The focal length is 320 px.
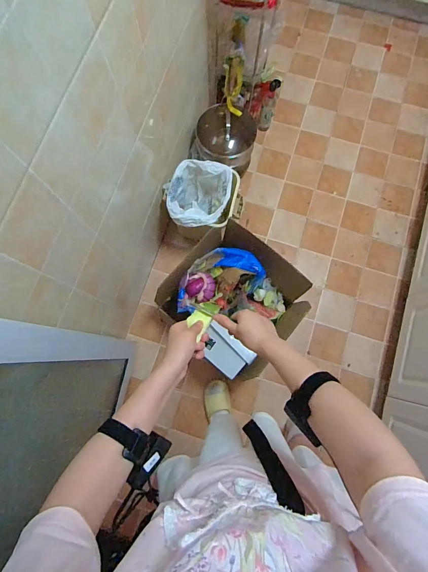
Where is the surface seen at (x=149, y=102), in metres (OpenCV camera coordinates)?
(-0.177, -0.501, 0.863)

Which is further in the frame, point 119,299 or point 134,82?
point 119,299

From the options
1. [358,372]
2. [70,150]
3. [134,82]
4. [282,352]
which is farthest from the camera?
[358,372]

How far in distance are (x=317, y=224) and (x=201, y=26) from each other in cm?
85.1

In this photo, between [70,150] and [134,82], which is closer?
[70,150]

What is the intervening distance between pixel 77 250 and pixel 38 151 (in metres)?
0.256

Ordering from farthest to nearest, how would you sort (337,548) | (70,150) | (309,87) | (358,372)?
(309,87), (358,372), (70,150), (337,548)

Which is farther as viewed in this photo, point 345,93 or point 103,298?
point 345,93

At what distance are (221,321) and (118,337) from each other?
0.762m

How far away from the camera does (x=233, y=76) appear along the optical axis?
1153mm

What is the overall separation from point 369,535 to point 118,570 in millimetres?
227

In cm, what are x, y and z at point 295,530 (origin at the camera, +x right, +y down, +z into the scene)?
(8.3, 24.7, 32.0)

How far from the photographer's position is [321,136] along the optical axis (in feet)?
4.860

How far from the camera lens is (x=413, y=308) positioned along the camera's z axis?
1157 millimetres

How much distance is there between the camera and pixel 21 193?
527 mm

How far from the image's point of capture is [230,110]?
4.071 feet

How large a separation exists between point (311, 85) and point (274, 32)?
1.088 ft

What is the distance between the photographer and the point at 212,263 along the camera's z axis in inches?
40.35

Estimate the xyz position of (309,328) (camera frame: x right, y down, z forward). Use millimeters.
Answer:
(397, 179, 1318)

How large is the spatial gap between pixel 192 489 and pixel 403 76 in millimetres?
1924

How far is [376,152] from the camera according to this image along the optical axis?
146.1 cm

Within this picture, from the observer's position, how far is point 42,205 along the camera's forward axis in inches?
23.07

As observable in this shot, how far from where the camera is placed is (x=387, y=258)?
4.397ft
